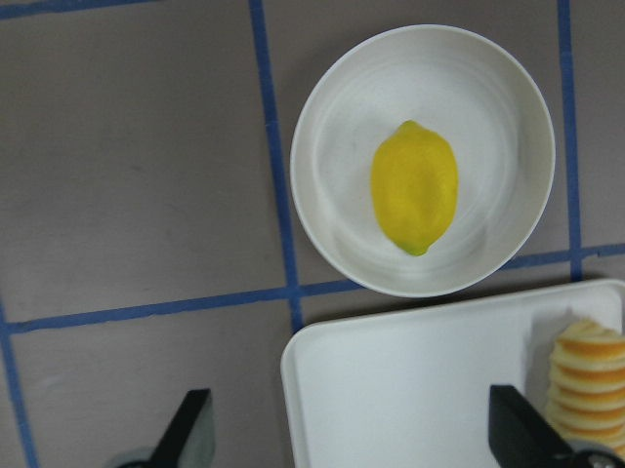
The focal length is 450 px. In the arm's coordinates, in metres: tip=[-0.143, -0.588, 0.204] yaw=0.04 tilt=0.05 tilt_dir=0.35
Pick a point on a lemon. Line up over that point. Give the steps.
Lemon: at (413, 170)
Where the gripper would land: (317, 279)
Offset right in the image ~ 0.062 m
Offset up in the image ~ 0.086 m
Image right, in the arm's axes = (cos(yaw), sin(yaw)) = (cos(0.04), sin(0.04)) = (0.999, 0.040)
Image up, in the arm's axes = (-sin(yaw), cos(yaw)) = (-0.040, 0.999)
Move = offset right * image right + offset up * image up = 0.062 * (0.999, 0.040) + 0.086 * (-0.040, 0.999) = (0.058, 0.088) m
Target = tip + move = (-0.143, -0.588) + (0.058, 0.088) = (-0.085, -0.500) m
Distance to move = sqrt(0.058**2 + 0.088**2) = 0.105 m
Lined up to begin with (within 0.02 m)? 0.105 >= 0.02, so no
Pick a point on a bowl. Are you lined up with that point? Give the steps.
Bowl: at (445, 78)
Where the gripper would land: (317, 279)
Offset right in the image ~ 0.101 m
Offset up in the image ~ 0.156 m
Image right, in the arm's axes = (cos(yaw), sin(yaw)) = (cos(0.04), sin(0.04)) = (0.999, 0.040)
Image up, in the arm's axes = (-sin(yaw), cos(yaw)) = (-0.040, 0.999)
Move = offset right * image right + offset up * image up = 0.101 * (0.999, 0.040) + 0.156 * (-0.040, 0.999) = (0.095, 0.160) m
Target = tip + move = (-0.143, -0.588) + (0.095, 0.160) = (-0.048, -0.428) m
Distance to move = sqrt(0.095**2 + 0.160**2) = 0.186 m
Lined up (within 0.02 m)? 0.186 >= 0.02, so no
